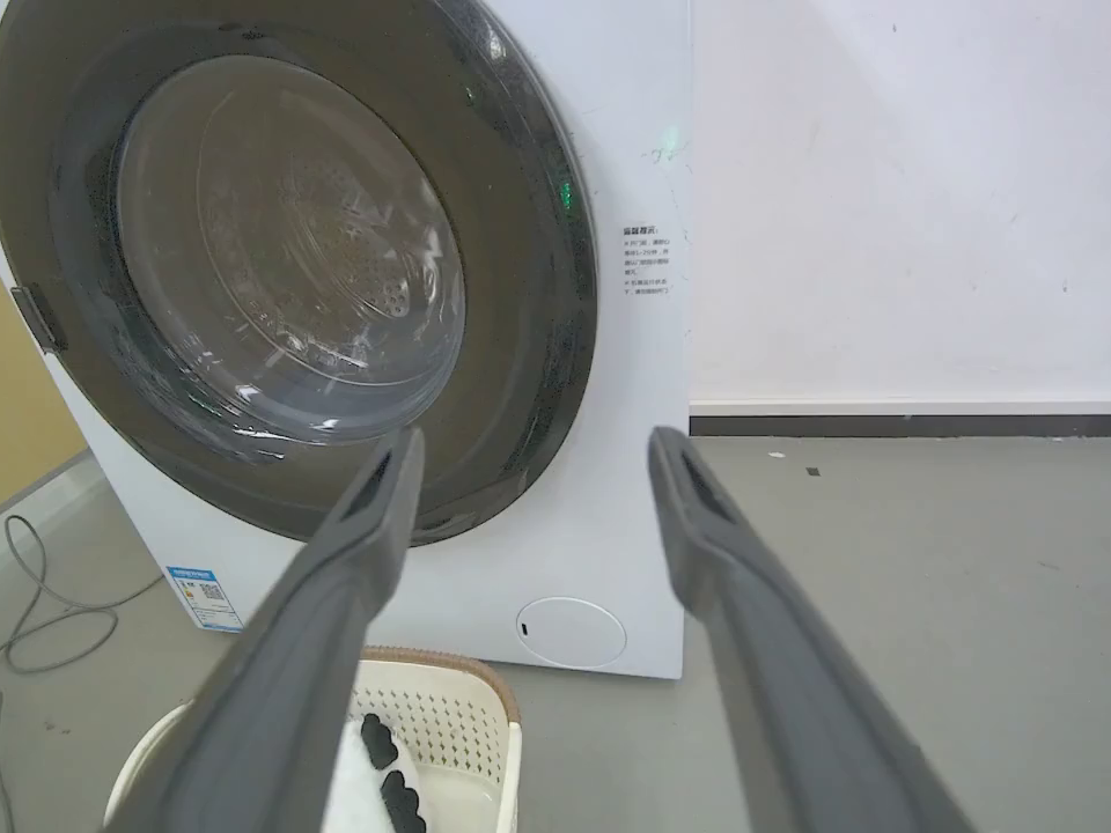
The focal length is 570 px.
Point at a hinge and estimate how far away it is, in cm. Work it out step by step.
Location: (30, 299)
Opposite edges: (22, 286), (56, 352)
Span in the image = sqrt((56 - 22)**2 + (352 - 286)**2) = 74 px
Real span ~ 5.8 cm
Depth = focal length * real span / span in the image = 570 * 5.8 / 74 = 44.7 cm
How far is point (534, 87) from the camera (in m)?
0.309
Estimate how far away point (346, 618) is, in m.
0.076
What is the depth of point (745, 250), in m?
0.844
